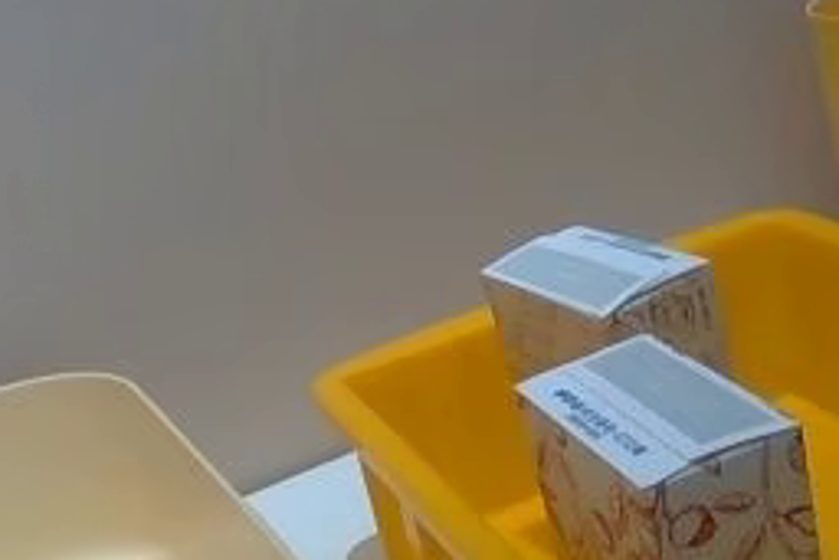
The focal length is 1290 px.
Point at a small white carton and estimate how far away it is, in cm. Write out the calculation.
Pixel: (578, 293)
Opposite edges: (491, 308), (714, 293)
Span in the image = sqrt((714 - 491)**2 + (308 - 293)**2) = 224 px
Real span ~ 6.4 cm
Distance from the camera = focal length * real span / span in the image = 1290 * 6.4 / 224 = 36.9 cm
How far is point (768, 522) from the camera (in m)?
0.26
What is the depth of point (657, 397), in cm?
27.3
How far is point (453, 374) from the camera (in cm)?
42.5
